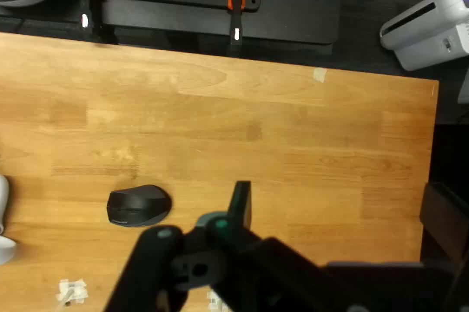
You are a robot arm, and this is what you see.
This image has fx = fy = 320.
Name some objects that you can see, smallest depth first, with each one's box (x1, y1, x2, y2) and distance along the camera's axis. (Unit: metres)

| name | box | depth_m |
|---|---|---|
| black clamp | [79, 0, 118, 44] | 0.480 |
| black computer mouse | [107, 185, 172, 227] | 0.528 |

